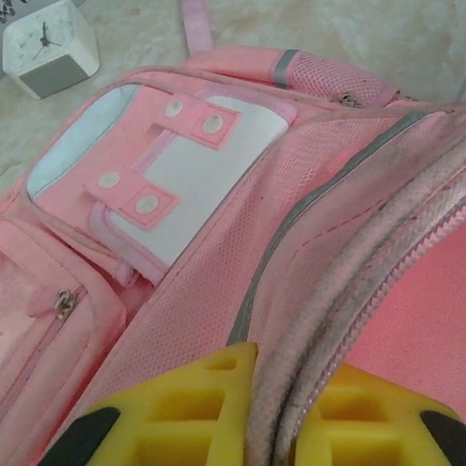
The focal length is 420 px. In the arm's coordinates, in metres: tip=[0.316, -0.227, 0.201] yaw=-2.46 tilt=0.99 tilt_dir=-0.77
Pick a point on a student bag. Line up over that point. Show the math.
Student bag: at (177, 177)
Spot straight below the gripper: (324, 423)
Gap right in the image ≈ -0.066 m
Gap up in the image ≈ 0.118 m
Image right, in the arm's axes = (cos(yaw), sin(yaw)) = (cos(-2.46), sin(-2.46)) = (-0.777, -0.630)
Image up, in the arm's axes = (-sin(yaw), cos(yaw)) = (0.630, -0.777)
Move = gap right * image right + gap up * image up = -0.066 * (-0.777, -0.630) + 0.118 * (0.630, -0.777) = (0.126, -0.050) m
Target = tip + move = (0.316, -0.227) + (0.126, -0.050) = (0.442, -0.277) m
Length of the move = sqrt(0.126^2 + (-0.050)^2) = 0.136 m
Already lined up (within 0.02 m)? 0.136 >= 0.02, so no
